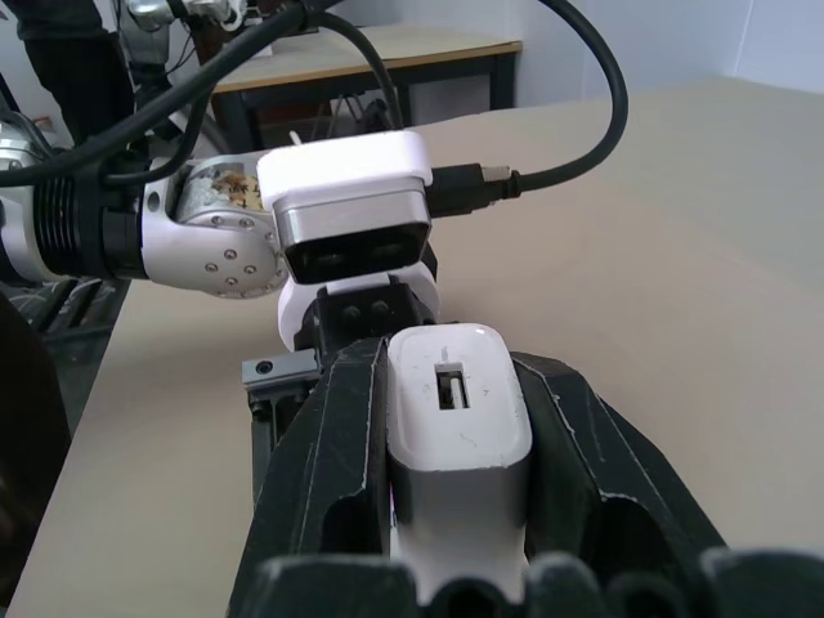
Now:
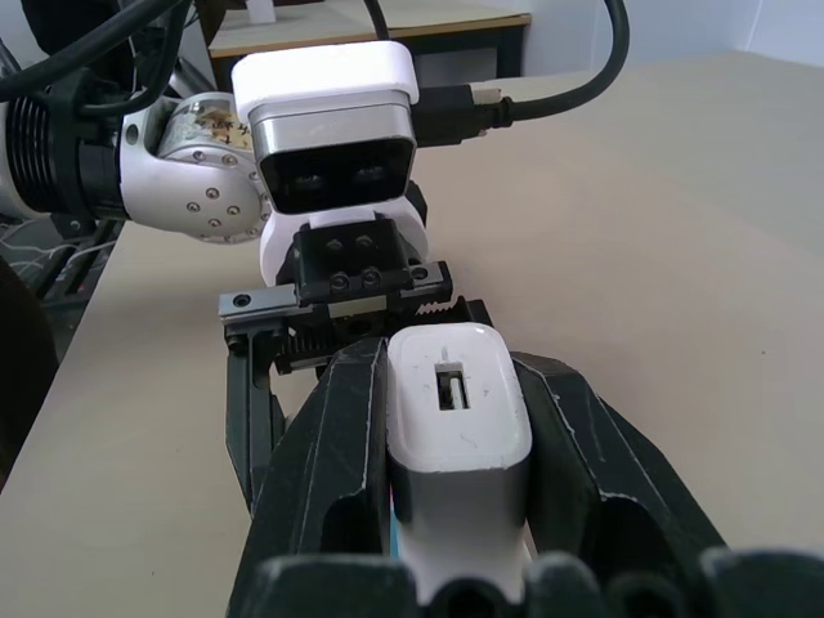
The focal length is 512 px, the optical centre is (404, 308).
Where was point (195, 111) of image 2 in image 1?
[210, 175]
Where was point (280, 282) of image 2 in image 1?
[299, 346]
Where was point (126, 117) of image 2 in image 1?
[148, 185]
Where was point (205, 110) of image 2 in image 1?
[220, 174]
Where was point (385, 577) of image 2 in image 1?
on the gripper
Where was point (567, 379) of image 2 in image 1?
on the gripper
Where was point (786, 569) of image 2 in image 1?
on the gripper
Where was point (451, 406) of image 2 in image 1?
on the gripper
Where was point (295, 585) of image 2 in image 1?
on the gripper
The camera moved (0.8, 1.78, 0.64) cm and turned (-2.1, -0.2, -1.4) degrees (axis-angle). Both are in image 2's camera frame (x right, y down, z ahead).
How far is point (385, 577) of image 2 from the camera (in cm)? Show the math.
Same point in image 1: it moves with the camera, so can't triangulate
Depth ≈ 5.0 cm
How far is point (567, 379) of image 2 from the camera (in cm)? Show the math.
Same point in image 1: it moves with the camera, so can't triangulate
Depth ≈ 7.8 cm
